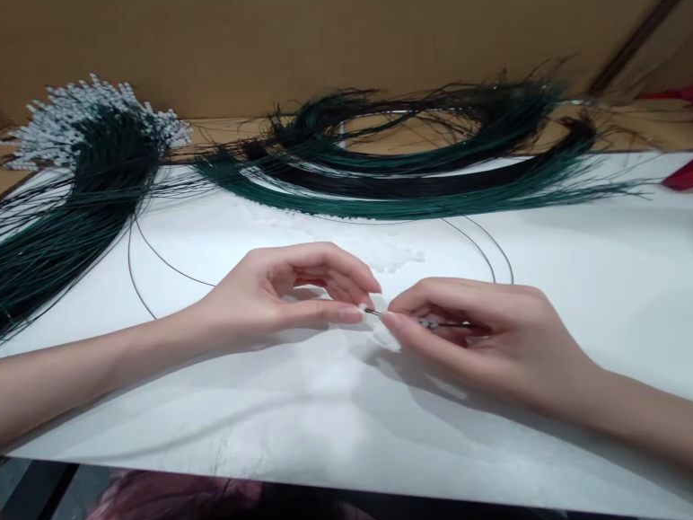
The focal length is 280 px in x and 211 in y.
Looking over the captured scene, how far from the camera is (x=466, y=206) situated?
1.013 feet

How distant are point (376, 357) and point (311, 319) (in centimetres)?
6.3

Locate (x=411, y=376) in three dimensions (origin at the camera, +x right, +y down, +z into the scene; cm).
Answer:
(4.1, 10.0, 18.4)

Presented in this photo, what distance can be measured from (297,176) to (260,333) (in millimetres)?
270

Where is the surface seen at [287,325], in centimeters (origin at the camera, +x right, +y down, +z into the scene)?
(-3.4, 4.9, 15.2)

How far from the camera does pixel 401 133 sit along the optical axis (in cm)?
41.9

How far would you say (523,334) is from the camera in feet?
0.459

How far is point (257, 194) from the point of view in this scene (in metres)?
0.319

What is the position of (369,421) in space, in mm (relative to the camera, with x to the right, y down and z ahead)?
(13, 126, 161)

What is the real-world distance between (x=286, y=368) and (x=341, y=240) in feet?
0.507

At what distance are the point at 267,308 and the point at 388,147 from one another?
34.7 centimetres

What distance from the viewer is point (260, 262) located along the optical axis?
15.6 cm

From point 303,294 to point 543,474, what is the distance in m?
0.190

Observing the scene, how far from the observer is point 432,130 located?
41.5 centimetres

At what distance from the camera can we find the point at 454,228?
288mm

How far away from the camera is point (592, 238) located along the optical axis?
294 millimetres

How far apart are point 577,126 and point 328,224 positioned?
0.367m

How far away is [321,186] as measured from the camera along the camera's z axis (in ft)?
1.095
